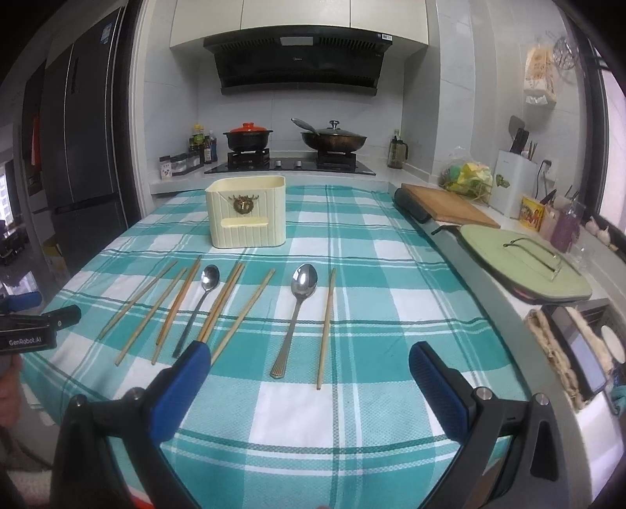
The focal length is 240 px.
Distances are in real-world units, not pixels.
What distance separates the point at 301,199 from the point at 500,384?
729 mm

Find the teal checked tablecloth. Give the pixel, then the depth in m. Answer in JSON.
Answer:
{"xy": [384, 274], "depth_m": 0.414}

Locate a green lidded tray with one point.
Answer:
[524,266]

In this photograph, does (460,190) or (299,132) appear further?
(299,132)

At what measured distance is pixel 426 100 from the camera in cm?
81.4

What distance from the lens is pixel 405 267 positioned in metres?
0.435

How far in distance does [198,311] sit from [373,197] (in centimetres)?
73.2

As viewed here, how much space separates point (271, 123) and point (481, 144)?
3.682ft

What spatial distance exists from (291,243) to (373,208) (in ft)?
1.124

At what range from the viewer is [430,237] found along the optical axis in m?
0.520

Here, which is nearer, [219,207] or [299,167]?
[219,207]

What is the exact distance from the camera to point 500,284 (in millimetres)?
283

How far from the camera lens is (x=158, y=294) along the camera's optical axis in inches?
13.58

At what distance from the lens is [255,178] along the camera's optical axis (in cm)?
52.1

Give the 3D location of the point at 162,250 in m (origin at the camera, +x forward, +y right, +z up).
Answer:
(0.467, -0.327, 0.045)

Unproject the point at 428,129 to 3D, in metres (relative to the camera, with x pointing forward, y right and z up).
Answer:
(0.859, 0.547, 0.643)

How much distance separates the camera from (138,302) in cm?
32.4

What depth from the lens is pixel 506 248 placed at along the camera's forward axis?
14.35 inches

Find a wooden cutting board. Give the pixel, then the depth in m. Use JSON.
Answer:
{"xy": [446, 204], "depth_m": 0.571}

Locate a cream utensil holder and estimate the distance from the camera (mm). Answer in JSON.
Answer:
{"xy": [247, 212], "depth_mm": 440}

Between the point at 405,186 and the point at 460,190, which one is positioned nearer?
the point at 405,186
